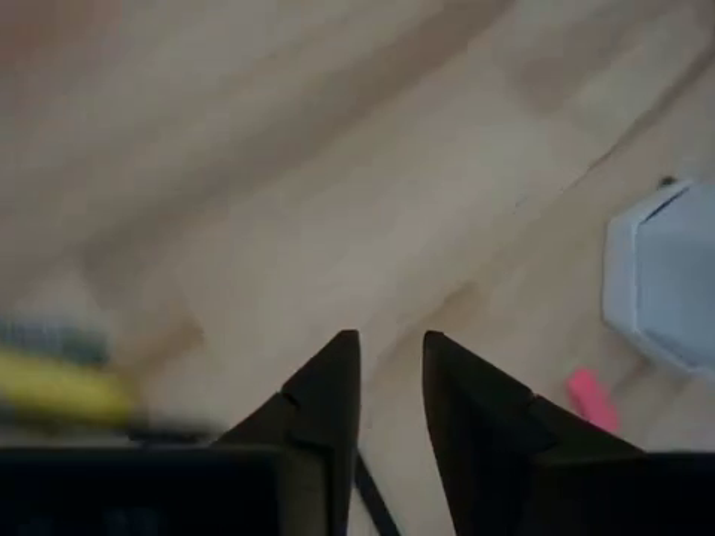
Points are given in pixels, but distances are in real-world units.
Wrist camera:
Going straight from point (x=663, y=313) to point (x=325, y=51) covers 0.256 m.
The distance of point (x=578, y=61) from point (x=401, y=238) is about 0.188 m.
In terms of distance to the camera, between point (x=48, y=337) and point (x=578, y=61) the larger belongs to point (x=578, y=61).
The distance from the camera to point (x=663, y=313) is 0.299 m.
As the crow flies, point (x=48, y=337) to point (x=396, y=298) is 0.171 m.
